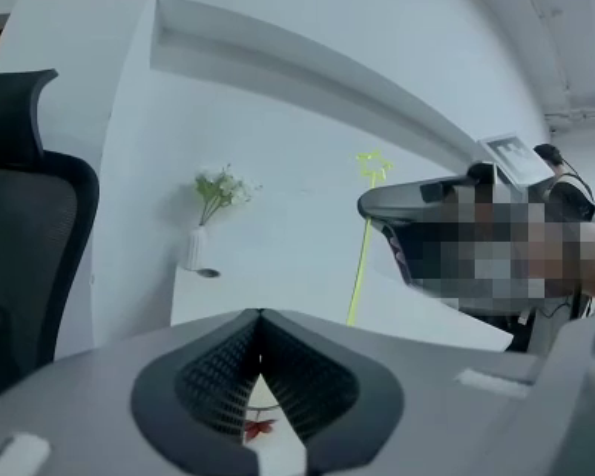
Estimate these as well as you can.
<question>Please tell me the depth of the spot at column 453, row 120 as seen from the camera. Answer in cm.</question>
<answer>Approx. 87.7 cm.</answer>
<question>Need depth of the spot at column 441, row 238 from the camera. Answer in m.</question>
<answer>Approx. 0.209 m.</answer>
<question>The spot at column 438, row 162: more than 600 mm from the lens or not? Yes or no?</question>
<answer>Yes.</answer>
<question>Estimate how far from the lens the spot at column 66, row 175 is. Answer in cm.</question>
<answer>Approx. 20.8 cm.</answer>
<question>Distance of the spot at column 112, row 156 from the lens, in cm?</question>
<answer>Approx. 37.4 cm.</answer>
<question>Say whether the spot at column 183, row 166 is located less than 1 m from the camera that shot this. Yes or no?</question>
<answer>Yes.</answer>
